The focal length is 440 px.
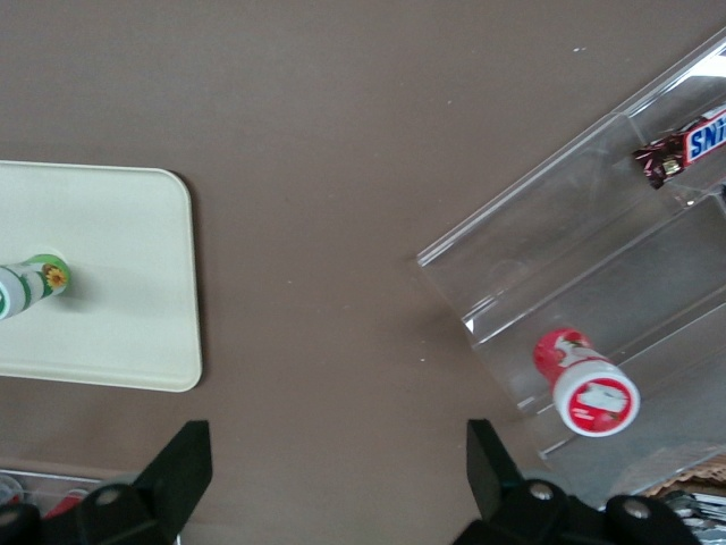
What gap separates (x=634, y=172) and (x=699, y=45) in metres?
0.12

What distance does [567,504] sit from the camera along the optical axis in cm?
9.1

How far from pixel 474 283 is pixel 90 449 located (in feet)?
1.80

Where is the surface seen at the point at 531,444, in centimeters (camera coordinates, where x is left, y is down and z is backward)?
(-19.5, 20.5, -52.0)

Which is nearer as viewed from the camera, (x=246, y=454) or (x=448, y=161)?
(x=448, y=161)

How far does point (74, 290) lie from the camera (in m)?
0.51

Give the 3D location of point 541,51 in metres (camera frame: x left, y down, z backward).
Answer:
(-0.162, -0.207, -0.405)

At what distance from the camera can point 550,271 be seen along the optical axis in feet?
1.51

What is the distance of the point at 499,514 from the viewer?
0.09 metres

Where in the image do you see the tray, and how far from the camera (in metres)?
[125,319], 0.520 metres

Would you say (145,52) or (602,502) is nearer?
(145,52)

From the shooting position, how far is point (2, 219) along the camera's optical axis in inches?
19.56

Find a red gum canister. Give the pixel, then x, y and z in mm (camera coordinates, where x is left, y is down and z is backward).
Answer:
[587,384], at (-155, 79, -309)

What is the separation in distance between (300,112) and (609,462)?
53.1cm

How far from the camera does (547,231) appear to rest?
449mm

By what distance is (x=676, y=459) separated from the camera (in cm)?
50.5

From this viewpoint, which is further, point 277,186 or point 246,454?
point 246,454

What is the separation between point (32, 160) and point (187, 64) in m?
0.21

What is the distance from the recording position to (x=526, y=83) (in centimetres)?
41.4
